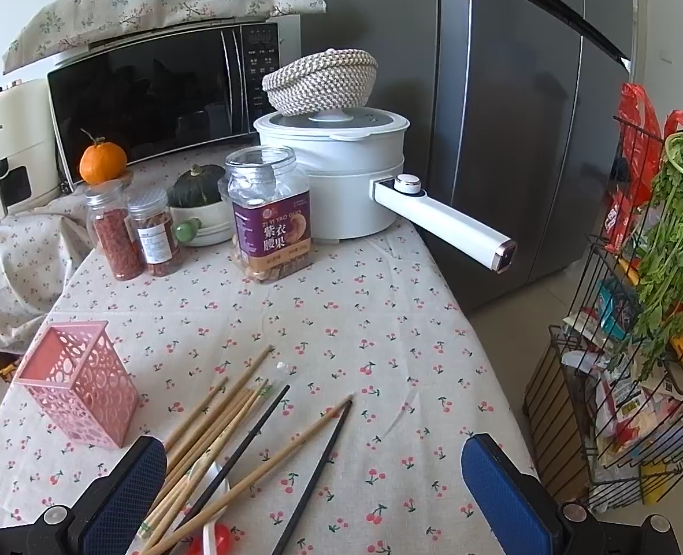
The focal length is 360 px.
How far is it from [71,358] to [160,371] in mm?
102

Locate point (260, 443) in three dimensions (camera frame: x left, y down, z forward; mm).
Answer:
(69, 142, 278)

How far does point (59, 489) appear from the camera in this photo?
0.678ft

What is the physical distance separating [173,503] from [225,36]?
722 millimetres

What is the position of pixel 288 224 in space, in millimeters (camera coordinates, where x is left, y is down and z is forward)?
(66, -68, 441)

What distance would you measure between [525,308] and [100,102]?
1.119 m

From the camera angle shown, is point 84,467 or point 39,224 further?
point 39,224

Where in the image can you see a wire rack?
(660,364)

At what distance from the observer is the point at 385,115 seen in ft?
1.781

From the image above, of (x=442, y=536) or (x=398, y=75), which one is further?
(x=398, y=75)

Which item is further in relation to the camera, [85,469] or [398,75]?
[398,75]

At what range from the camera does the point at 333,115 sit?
1.639ft

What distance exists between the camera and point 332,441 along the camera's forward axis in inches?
10.98

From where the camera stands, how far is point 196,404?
0.308 metres

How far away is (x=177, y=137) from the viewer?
0.613 m

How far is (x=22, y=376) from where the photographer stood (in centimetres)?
20.2

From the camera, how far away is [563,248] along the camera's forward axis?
98.3cm

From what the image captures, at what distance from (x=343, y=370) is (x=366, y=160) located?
0.916 ft
